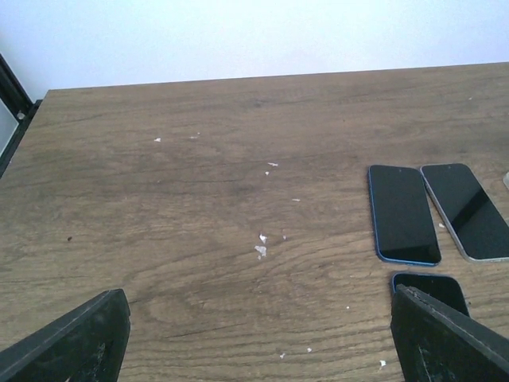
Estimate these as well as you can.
The width of the blue-edged phone at (406,236) is 8 cm.
